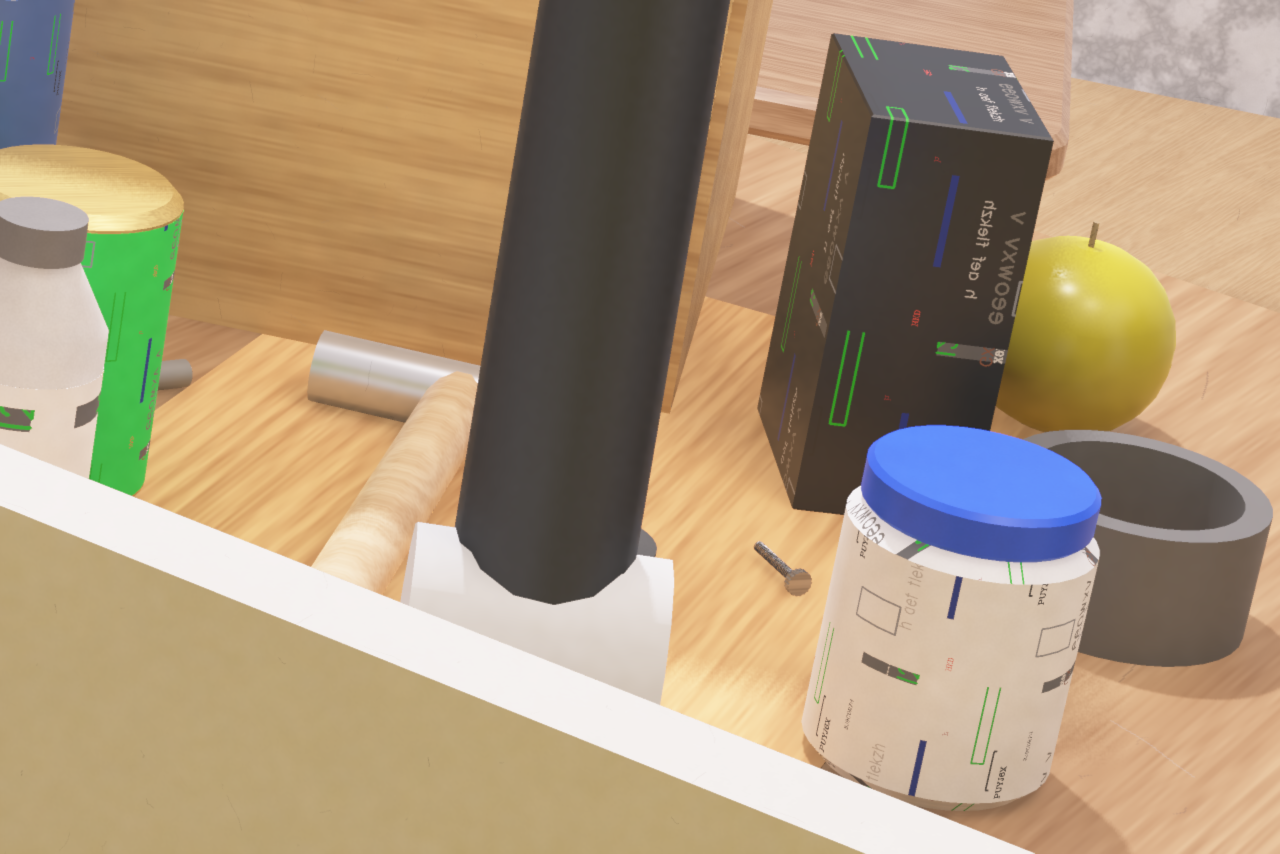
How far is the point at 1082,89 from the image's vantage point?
4370 mm

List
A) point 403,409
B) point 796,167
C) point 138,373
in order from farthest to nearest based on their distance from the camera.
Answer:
point 796,167 → point 403,409 → point 138,373

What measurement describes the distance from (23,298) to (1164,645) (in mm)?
419

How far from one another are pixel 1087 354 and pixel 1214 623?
175 millimetres

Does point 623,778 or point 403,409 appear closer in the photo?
point 623,778

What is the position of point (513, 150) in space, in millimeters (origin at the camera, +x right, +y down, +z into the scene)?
(-47, -103, 1660)

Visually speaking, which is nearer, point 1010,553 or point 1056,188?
point 1010,553

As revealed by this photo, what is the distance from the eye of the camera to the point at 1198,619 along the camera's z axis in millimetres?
1553

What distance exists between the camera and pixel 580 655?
1035 mm

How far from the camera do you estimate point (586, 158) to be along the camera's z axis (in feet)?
3.34

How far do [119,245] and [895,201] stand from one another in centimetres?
28.7

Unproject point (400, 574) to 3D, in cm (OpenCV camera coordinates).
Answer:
(-8.1, 5.0, 151.5)

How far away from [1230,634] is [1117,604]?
0.165ft

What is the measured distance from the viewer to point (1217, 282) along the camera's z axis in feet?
12.79

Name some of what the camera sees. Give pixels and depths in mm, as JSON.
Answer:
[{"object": "bottle", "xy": [48, 334], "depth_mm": 1415}, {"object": "bolt", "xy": [793, 578], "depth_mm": 1551}]

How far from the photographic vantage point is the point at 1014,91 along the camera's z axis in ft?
5.34

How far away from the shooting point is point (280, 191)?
167.6 cm

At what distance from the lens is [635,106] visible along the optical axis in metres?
1.02
